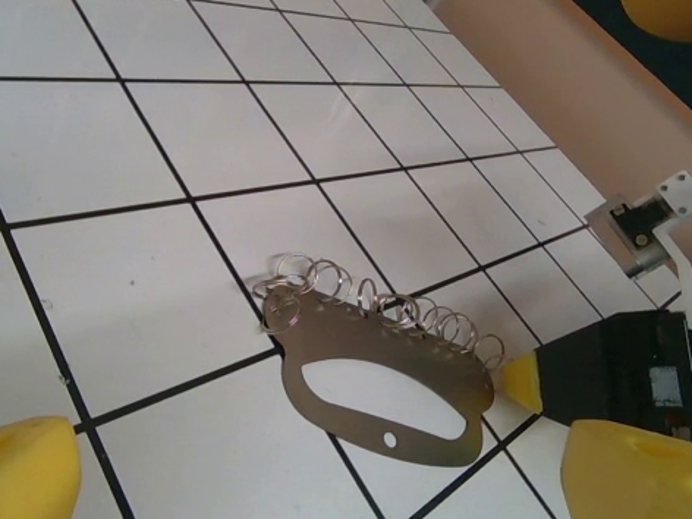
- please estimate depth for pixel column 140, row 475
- I'd say 22.2 centimeters.
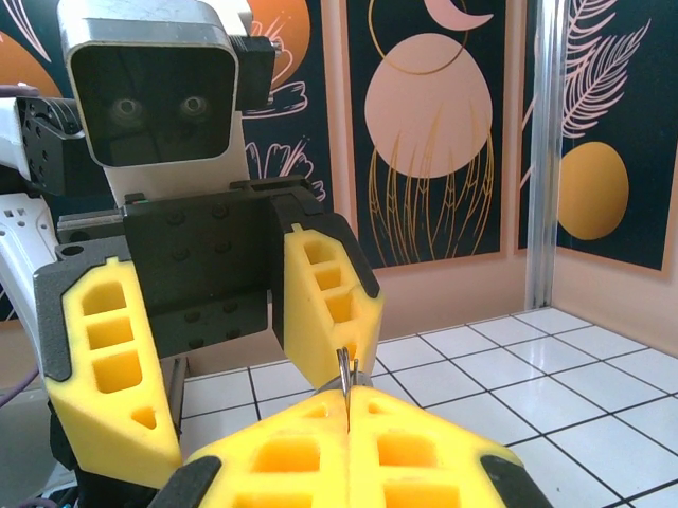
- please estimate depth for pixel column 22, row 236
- I'd say 39.4 centimeters.
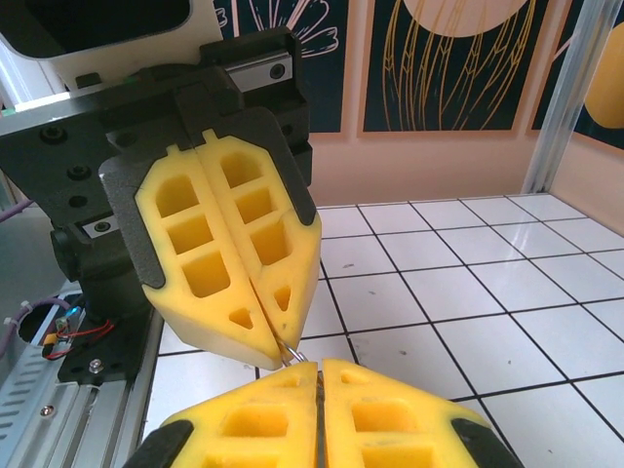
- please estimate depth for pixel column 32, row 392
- I'd say 34.7 centimeters.
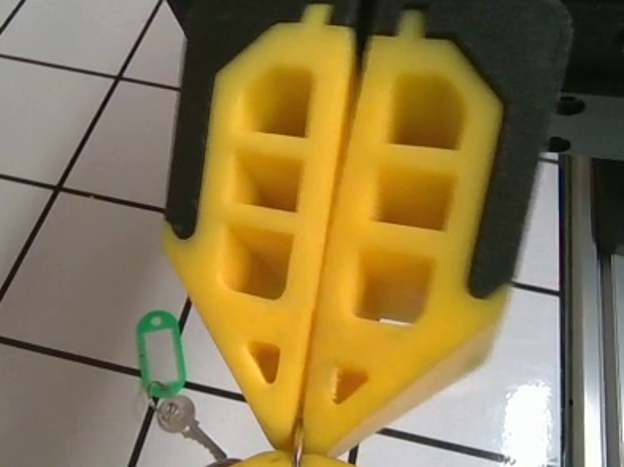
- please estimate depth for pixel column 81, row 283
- I'd say 33.6 centimeters.
